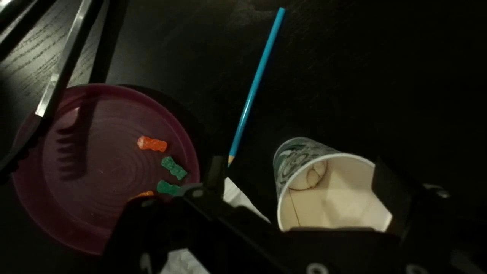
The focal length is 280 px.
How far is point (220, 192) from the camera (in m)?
0.133
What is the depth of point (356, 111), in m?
0.310
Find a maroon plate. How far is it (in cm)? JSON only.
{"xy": [110, 160], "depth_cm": 30.1}
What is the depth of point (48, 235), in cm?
31.9
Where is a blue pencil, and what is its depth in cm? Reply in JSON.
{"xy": [256, 84], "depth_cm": 29.4}
